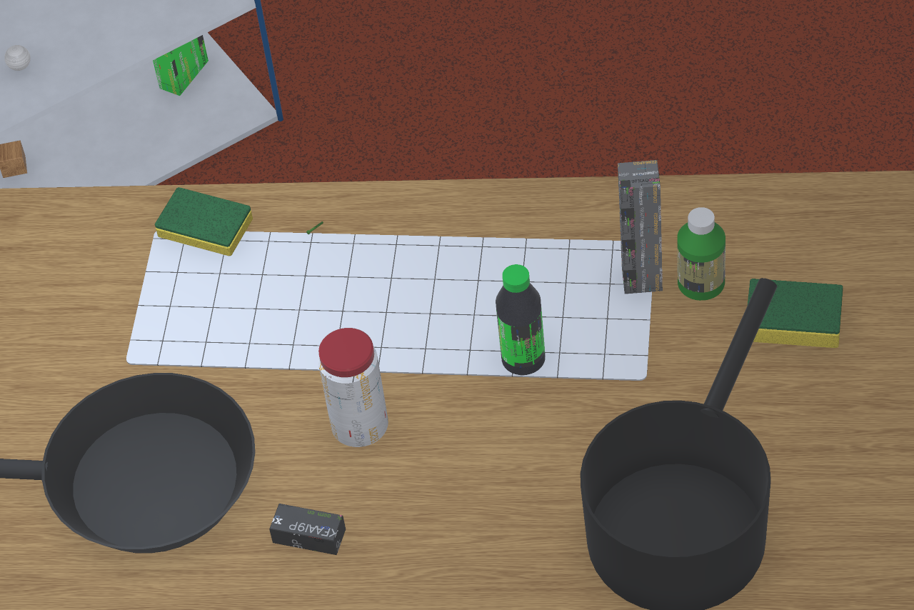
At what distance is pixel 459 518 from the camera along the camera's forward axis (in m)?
2.73

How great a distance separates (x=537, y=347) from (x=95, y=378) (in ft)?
1.71

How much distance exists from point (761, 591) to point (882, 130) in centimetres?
153.4

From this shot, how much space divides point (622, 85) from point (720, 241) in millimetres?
1315

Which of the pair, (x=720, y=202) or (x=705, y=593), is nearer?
(x=705, y=593)

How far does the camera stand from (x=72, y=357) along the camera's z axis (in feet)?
9.56

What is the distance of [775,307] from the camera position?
2839 millimetres

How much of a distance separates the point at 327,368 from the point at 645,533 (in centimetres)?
39.1

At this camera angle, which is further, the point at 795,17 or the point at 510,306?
the point at 795,17

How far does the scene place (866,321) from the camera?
2.86m

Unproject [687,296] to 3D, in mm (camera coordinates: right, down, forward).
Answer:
(270, -10, 2899)

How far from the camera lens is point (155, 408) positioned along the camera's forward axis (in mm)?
2846

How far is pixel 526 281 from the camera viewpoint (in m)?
2.74

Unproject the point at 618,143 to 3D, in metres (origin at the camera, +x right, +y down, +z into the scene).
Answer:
(0.264, -0.264, 4.038)

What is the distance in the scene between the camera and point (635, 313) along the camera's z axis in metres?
2.89

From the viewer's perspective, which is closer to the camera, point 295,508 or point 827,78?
point 295,508

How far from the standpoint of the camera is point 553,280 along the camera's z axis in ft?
9.61
